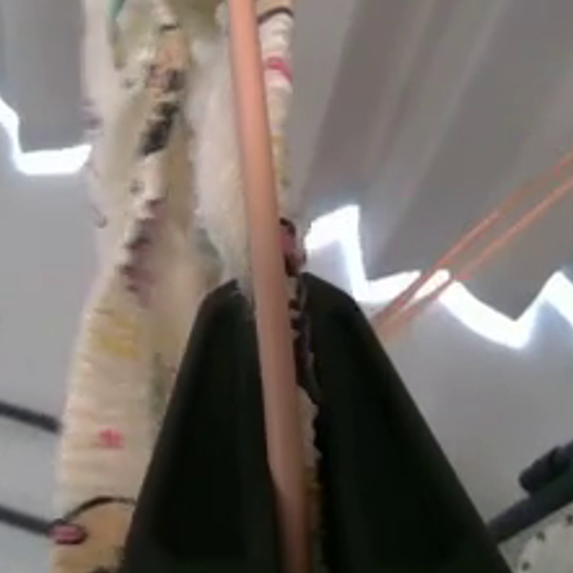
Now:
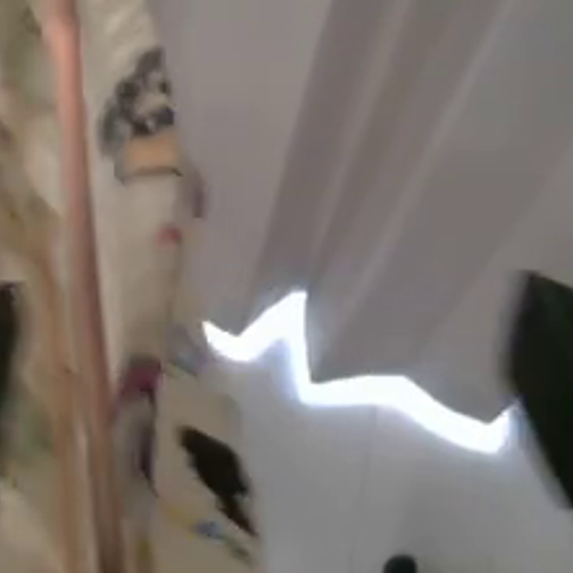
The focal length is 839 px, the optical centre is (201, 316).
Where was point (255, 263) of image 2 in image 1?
[307, 170]
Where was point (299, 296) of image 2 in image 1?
[352, 209]
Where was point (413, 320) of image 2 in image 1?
[454, 229]
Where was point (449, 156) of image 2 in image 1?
[493, 59]
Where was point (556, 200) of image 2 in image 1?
out of view
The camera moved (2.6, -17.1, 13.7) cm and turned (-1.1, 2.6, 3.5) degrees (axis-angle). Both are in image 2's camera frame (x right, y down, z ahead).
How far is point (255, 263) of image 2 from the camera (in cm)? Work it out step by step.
Same point in image 1: (307, 170)
Lens distortion: small
Corrected for the turn = (307, 170) rotated by (1.1, -2.6, -3.5) degrees = (259, 149)
Disparity in y = 149 - 263 = -114 px
Pixels from centre = 149 - 316 = -167 px
Depth = (focal length × move down - pixels from centre × move ahead) / disparity = (839 × (-17.1) - (-167) × 13.7) / (-114) = (-14346.9 - (-2287.9)) / (-114) = -12059 / (-114) = 105.8 cm
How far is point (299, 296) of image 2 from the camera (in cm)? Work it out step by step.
Same point in image 1: (352, 209)
Lens distortion: small
Corrected for the turn = (352, 209) rotated by (1.1, -2.6, -3.5) degrees = (306, 186)
Disparity in y = 186 - 296 = -110 px
Pixels from centre = 186 - 316 = -130 px
Depth = (focal length × move down - pixels from centre × move ahead) / disparity = (839 × (-17.1) - (-130) × 13.7) / (-110) = (-14346.9 - (-1781)) / (-110) = -12565.9 / (-110) = 114.2 cm
